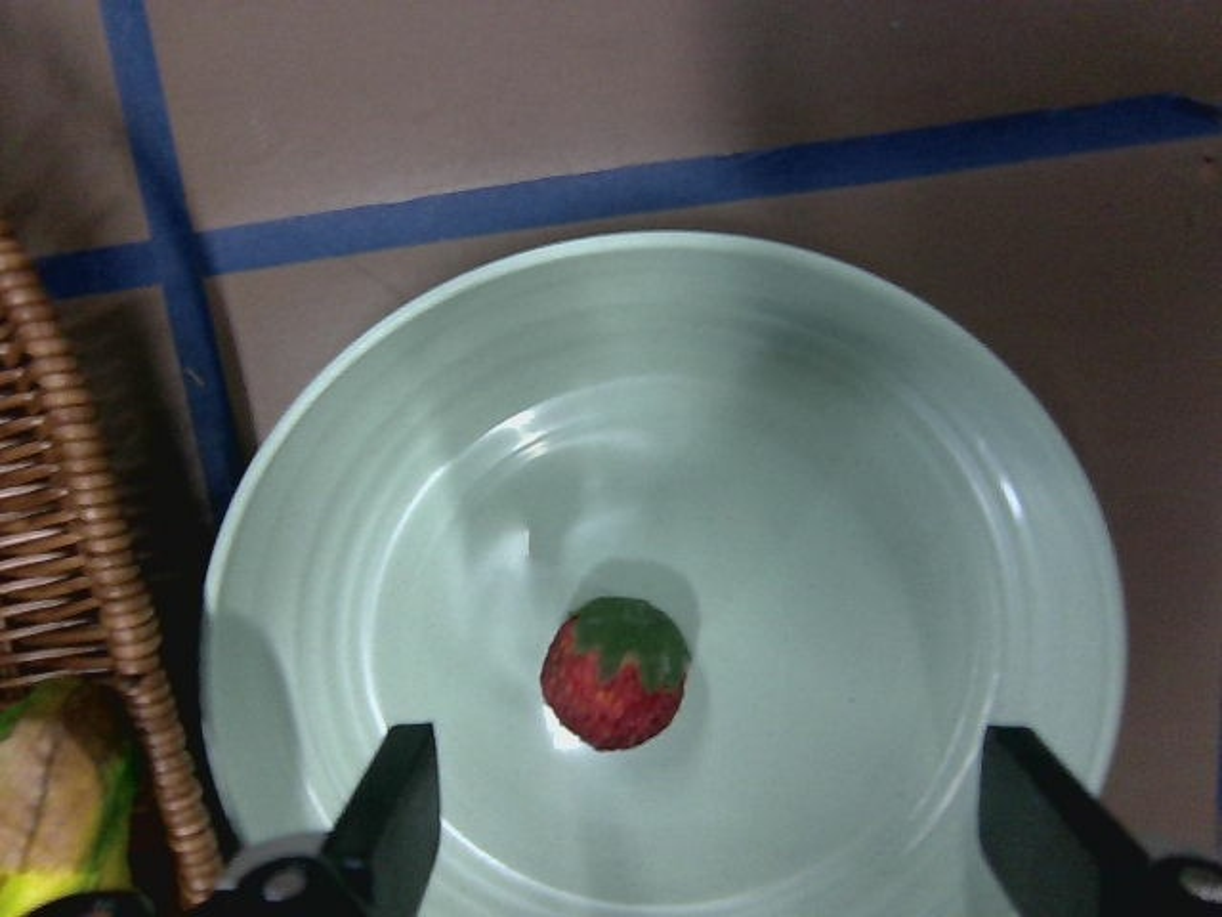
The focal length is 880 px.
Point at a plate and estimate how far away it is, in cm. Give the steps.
Pixel: (728, 430)
Endpoints: (209, 575), (1116, 575)
Span in the image = 1116 - 209 = 907 px
Physical span ~ 21.2 cm
Depth = focal length * physical span / span in the image = 880 * 21.2 / 907 = 20.6 cm
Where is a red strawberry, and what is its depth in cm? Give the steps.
Pixel: (613, 677)
Endpoints: (564, 725), (670, 620)
Span in the image = sqrt((670 - 564)**2 + (725 - 620)**2) = 149 px
Physical span ~ 3.6 cm
Depth = focal length * physical span / span in the image = 880 * 3.6 / 149 = 21.3 cm
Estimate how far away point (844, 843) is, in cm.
22.7
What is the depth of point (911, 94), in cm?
20.0
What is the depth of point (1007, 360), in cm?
21.0
